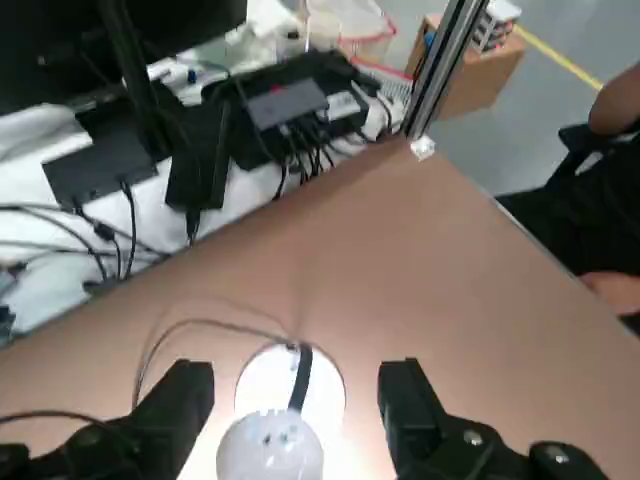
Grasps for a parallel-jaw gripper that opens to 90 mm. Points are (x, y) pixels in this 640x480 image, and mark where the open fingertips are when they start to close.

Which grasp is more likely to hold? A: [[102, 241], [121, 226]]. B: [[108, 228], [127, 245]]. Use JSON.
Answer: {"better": "A", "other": "too_narrow"}

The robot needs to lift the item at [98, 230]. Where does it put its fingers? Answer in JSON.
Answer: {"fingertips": [[116, 246], [138, 227]]}

